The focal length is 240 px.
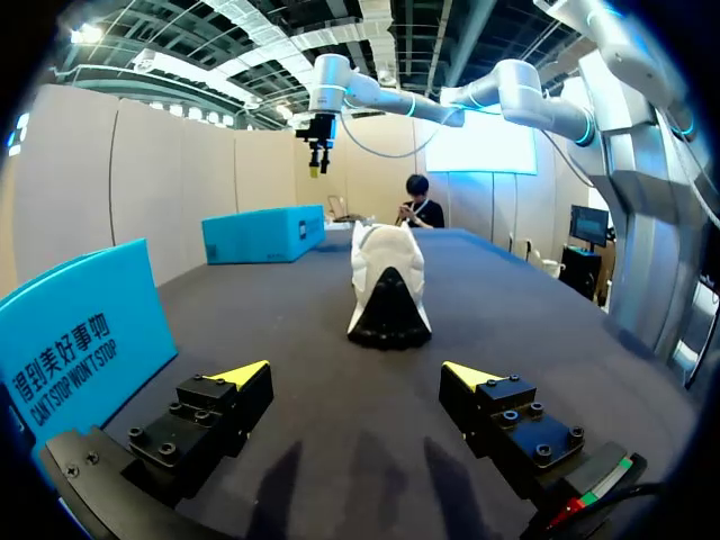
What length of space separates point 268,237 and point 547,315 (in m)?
0.628

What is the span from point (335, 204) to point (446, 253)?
1.766m

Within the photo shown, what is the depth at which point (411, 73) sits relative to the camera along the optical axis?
153.58 inches

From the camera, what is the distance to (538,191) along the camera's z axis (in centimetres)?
179.0

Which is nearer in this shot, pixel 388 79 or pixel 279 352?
pixel 279 352

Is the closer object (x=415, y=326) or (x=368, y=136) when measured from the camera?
(x=415, y=326)

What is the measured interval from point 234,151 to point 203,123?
1.974ft

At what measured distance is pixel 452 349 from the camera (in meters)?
0.232

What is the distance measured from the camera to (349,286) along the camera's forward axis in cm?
42.8

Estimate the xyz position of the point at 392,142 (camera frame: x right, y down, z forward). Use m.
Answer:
(0.363, -1.417, 2.234)

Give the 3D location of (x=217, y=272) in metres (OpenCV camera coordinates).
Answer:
(-0.369, -0.007, 0.551)

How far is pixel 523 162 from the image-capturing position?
1408mm

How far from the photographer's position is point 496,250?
0.679 m

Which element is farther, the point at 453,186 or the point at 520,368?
the point at 453,186

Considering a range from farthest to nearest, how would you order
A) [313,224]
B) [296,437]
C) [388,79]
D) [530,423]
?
[388,79]
[313,224]
[296,437]
[530,423]

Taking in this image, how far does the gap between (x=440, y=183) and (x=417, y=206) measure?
0.424 metres

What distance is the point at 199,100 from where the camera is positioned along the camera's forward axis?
3299mm

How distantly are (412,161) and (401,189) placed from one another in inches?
13.03

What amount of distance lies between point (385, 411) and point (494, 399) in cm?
12.2

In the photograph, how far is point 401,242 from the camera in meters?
0.227

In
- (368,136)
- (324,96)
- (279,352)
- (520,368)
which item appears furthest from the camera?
(368,136)

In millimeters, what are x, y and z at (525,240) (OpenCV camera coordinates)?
(1431, -301, 1647)

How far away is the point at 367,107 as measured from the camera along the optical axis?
62.7 centimetres
